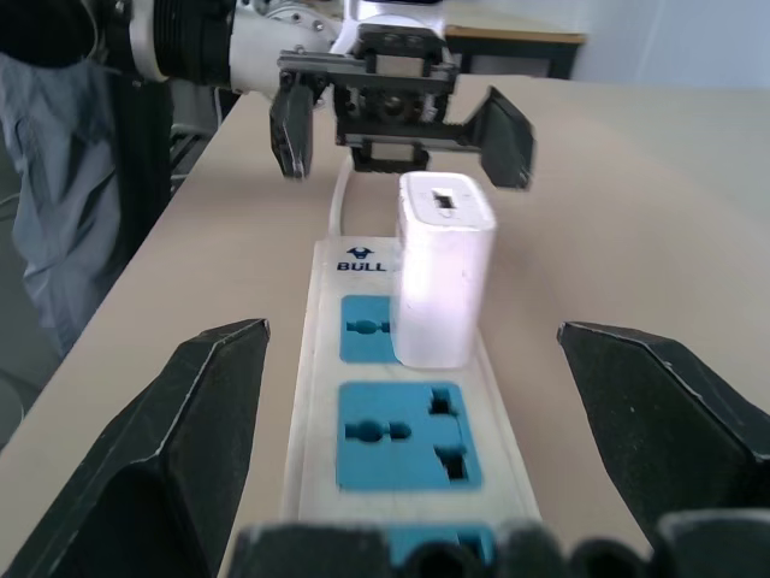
Prompt: Please work out how wide the white charger is.
(A) 2.5 cm
(B) 4.1 cm
Response: A

Prompt: how long is the white charger
(A) 3.5 cm
(B) 2.0 cm
(C) 10.3 cm
(D) 6.0 cm
Response: D

Prompt: how far apart the white charger near (448, 225) and the power strip near (351, 265)
(A) 11.5 cm
(B) 7.3 cm
Response: B

